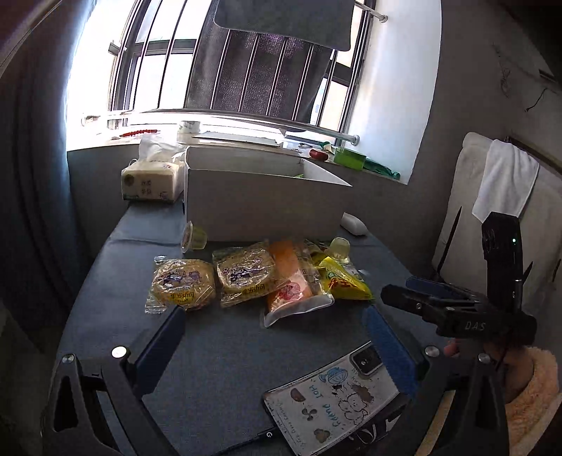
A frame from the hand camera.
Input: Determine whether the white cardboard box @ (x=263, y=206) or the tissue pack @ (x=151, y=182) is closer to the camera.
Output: Closer: the white cardboard box
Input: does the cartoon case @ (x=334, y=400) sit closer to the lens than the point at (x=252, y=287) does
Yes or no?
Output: Yes
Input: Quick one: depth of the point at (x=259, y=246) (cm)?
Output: I'd say 29 cm.
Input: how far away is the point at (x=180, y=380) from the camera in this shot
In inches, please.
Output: Maybe 6 in.
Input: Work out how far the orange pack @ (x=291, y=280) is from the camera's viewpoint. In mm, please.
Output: It's 256 mm away.
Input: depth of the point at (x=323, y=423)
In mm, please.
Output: Around 131 mm.
